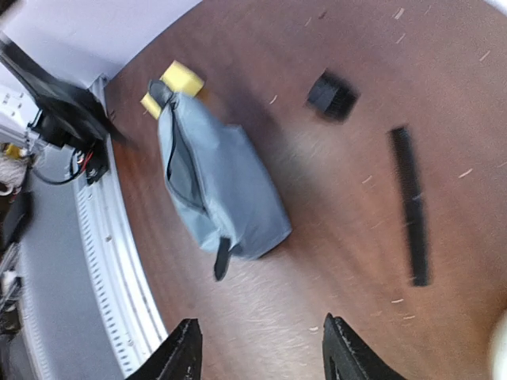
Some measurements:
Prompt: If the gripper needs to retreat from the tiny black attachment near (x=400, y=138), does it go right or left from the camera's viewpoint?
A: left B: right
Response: A: left

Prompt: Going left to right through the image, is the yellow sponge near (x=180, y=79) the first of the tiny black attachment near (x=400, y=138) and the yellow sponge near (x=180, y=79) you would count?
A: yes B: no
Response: A: yes

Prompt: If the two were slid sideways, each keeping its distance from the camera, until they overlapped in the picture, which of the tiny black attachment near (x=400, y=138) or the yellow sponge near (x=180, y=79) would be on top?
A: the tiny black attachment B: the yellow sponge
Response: A: the tiny black attachment

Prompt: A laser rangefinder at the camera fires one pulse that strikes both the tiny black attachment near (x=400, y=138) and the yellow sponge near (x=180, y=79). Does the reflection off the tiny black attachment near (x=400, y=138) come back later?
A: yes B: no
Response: B: no

